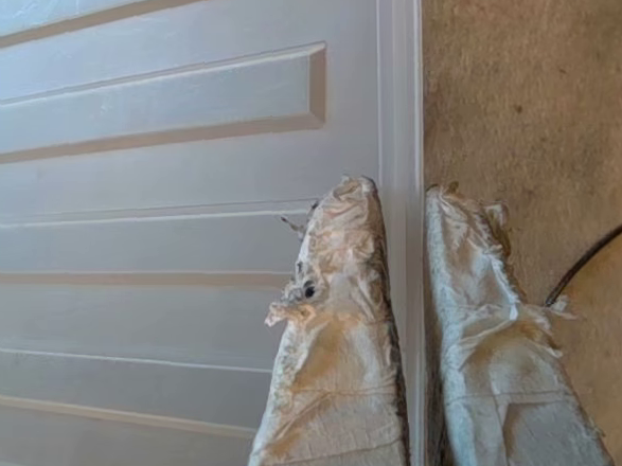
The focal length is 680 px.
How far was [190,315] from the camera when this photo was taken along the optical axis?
159mm

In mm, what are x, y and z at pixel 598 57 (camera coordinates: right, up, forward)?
(232, 141, 543)

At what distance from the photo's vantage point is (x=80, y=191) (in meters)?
0.176

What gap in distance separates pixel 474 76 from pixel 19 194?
0.436 m

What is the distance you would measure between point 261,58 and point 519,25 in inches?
17.73

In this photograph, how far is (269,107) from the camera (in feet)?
0.496

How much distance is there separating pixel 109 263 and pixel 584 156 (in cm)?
47.0

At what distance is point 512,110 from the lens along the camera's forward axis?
549 millimetres

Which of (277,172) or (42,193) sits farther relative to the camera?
(42,193)

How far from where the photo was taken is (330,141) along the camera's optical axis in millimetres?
144

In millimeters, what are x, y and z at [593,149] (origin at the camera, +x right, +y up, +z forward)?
(230, 67, 546)

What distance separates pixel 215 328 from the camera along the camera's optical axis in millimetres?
155

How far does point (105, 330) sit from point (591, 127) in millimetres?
480

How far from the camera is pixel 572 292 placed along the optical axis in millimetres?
557

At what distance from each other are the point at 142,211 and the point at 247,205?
1.18 inches

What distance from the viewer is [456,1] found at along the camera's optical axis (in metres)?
0.549

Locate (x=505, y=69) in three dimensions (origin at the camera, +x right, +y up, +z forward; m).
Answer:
(0.158, 0.132, 0.548)

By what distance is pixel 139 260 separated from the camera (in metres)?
0.166

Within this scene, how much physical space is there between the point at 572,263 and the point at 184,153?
1.523ft
